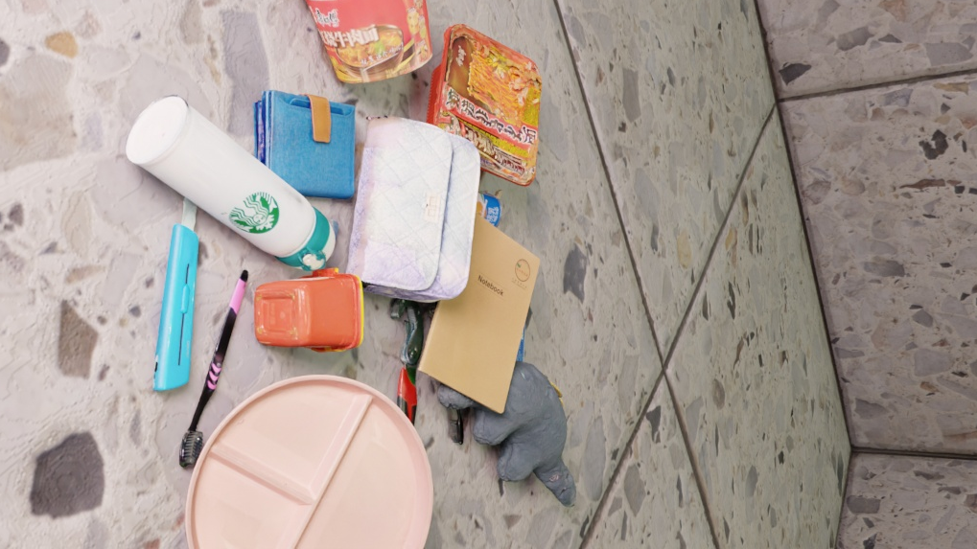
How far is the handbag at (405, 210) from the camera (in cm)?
96.7
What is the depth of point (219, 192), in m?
0.758
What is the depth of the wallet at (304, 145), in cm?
90.9
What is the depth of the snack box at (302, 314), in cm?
84.8
